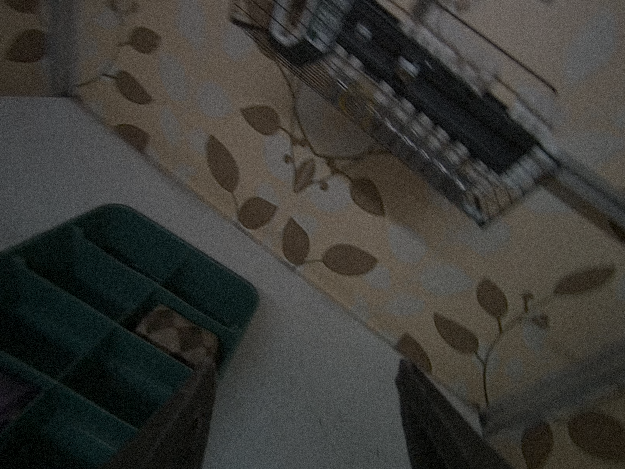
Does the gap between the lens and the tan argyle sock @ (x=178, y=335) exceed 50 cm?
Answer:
Nope.
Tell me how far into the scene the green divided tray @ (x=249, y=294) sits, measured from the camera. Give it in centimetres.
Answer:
36.8
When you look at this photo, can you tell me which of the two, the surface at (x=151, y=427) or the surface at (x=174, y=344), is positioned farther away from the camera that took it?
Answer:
surface at (x=174, y=344)
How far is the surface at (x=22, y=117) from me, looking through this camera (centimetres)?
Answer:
47.4
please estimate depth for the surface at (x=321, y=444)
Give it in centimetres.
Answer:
35.5
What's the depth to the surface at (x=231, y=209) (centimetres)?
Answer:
59.5
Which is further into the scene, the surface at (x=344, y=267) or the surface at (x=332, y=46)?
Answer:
surface at (x=344, y=267)
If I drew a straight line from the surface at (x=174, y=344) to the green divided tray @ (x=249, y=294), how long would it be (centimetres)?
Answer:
10.6
